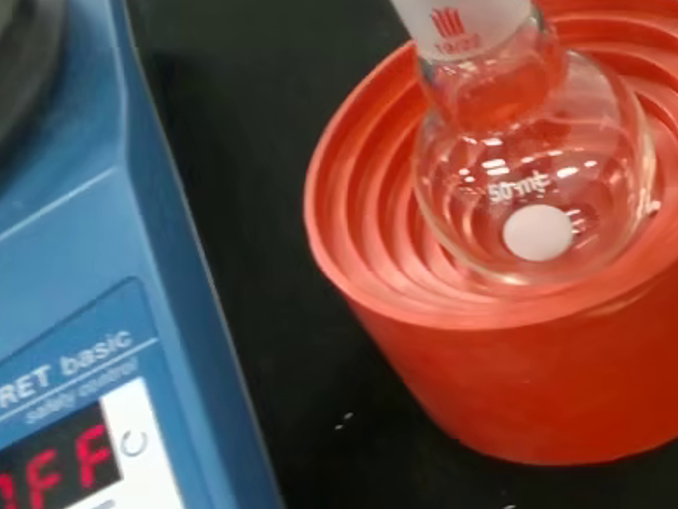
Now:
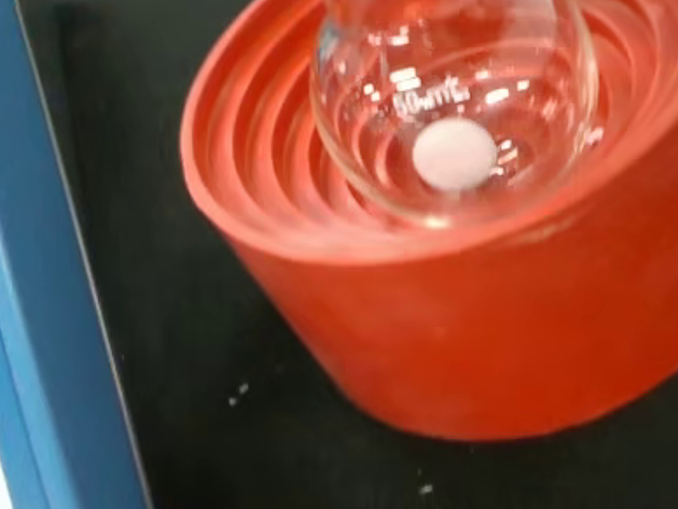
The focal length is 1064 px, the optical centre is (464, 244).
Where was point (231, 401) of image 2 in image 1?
[337, 427]
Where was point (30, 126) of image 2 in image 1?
[169, 194]
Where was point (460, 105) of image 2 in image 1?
[542, 191]
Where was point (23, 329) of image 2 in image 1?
[188, 379]
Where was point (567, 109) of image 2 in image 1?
[630, 193]
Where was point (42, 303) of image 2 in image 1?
[198, 354]
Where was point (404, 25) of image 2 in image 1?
[498, 130]
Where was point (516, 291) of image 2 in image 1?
[591, 352]
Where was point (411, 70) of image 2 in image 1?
[501, 161]
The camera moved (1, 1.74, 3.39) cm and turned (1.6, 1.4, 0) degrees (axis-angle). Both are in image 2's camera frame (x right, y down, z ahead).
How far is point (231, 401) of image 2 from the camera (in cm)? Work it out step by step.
Match in image 1: (337, 427)
Lens distortion: small
With the camera's turn undone = (337, 427) rotated by (-1.6, -1.4, 0) degrees = (310, 458)
Disparity in x = 310 - 231 = 79 px
Pixels from centre = 310 - 464 = -154 px
Depth = (focal length · move right - pixels from centre · move ahead) / disparity = (1064 · 1 - (-154) · 3.39) / 79 = (1064 - (-522.06)) / 79 = 1586.06 / 79 = 20.1 cm
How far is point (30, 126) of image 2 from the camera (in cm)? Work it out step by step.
Match in image 1: (169, 194)
Lens distortion: small
With the camera's turn undone = (169, 194) rotated by (-1.6, -1.4, 0) degrees = (141, 223)
Disparity in x = 141 - 30 = 111 px
Pixels from centre = 141 - 464 = -323 px
Depth = (focal length · move right - pixels from centre · move ahead) / disparity = (1064 · 1 - (-323) · 3.39) / 111 = (1064 - (-1094.97)) / 111 = 2158.97 / 111 = 19.5 cm
